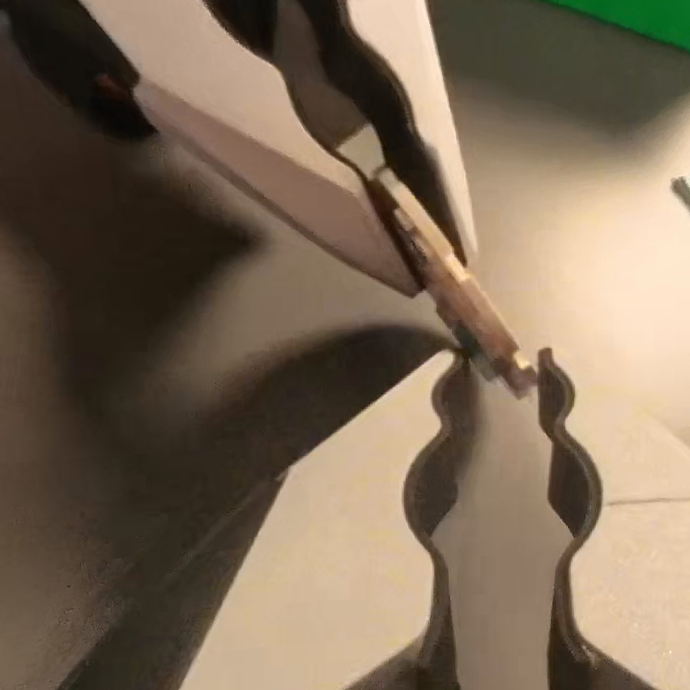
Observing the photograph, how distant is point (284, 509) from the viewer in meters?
0.094

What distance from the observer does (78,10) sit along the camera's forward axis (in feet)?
0.453

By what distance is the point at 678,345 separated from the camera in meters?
0.188

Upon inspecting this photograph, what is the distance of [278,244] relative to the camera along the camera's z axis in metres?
0.208
